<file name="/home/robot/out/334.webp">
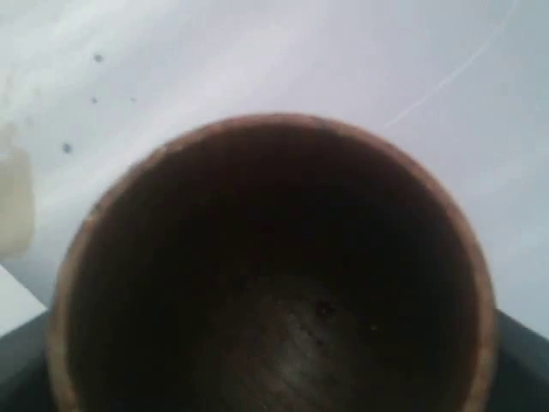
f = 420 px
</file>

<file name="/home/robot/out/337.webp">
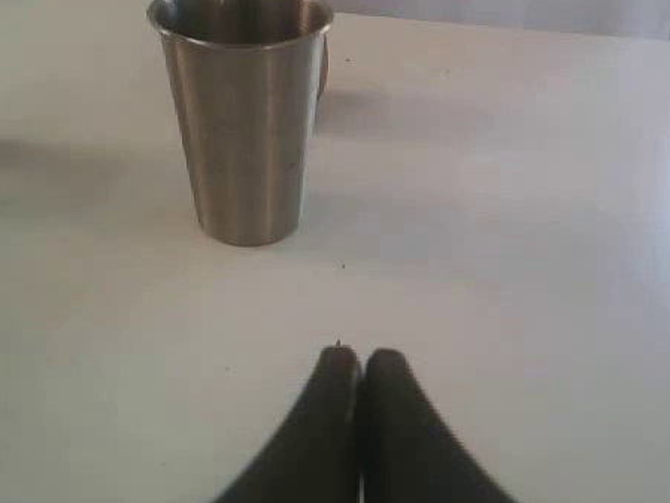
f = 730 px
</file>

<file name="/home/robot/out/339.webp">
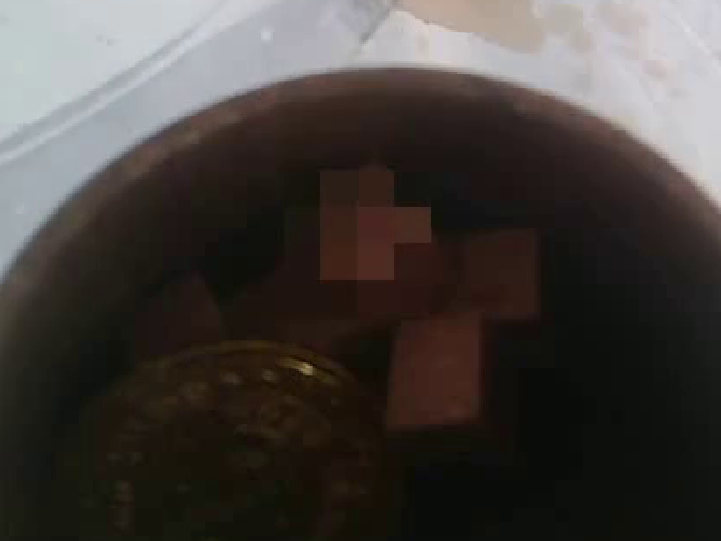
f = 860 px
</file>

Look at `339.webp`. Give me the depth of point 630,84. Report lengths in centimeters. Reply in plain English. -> About 54.5 cm.
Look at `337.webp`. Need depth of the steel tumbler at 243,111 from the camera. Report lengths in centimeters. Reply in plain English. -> 34.2 cm, roughly.
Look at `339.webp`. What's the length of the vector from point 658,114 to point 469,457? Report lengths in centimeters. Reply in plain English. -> Roughly 49.9 cm in a straight line.
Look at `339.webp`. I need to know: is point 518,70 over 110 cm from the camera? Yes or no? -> No.
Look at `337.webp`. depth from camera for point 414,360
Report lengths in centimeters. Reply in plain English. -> Roughly 34.2 cm from the viewpoint.
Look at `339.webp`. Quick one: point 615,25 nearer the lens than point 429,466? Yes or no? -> No.
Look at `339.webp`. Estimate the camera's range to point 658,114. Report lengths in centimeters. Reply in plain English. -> 54.3 cm or so.
